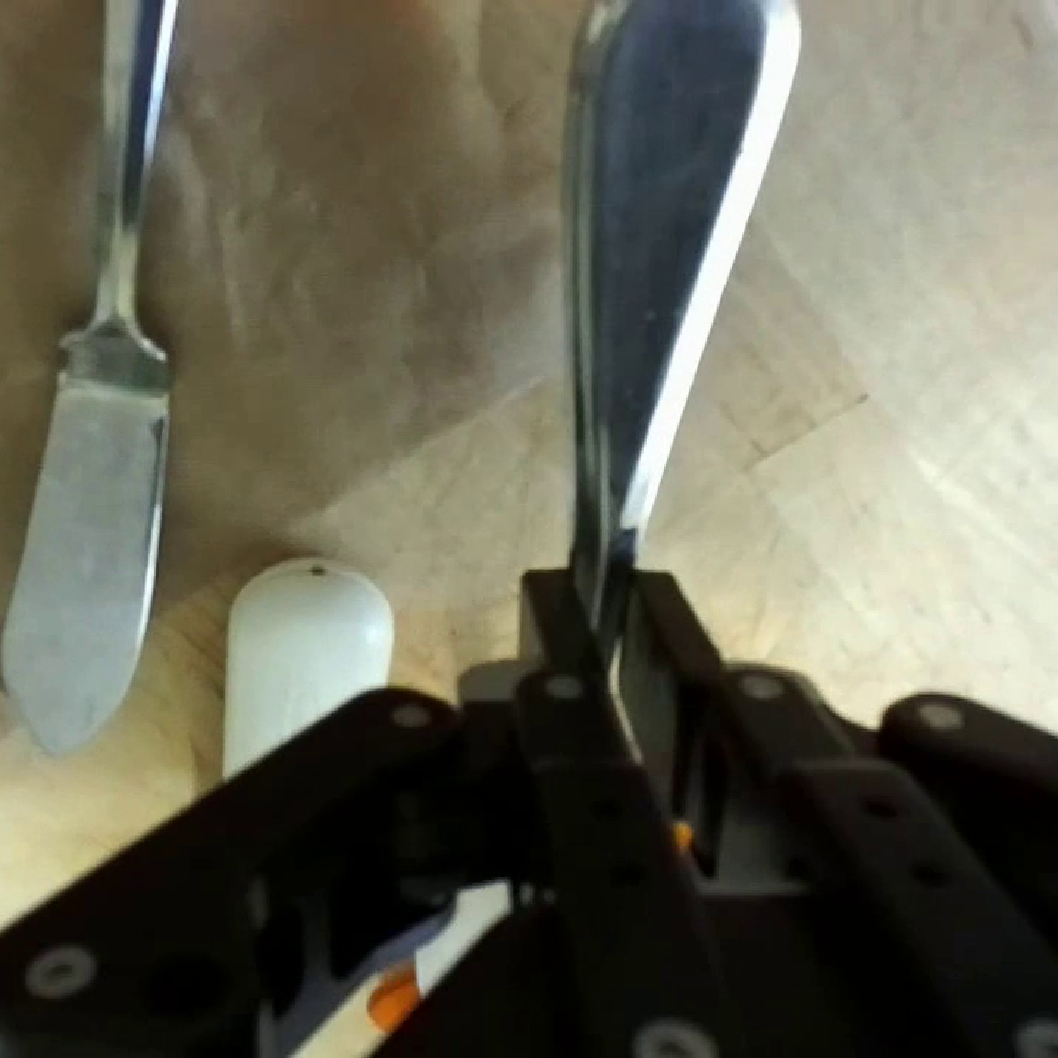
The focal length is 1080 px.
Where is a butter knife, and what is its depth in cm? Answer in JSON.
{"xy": [87, 544], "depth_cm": 17.9}
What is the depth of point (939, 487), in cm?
18.6
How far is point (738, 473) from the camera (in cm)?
18.3
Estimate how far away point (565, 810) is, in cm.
9.7
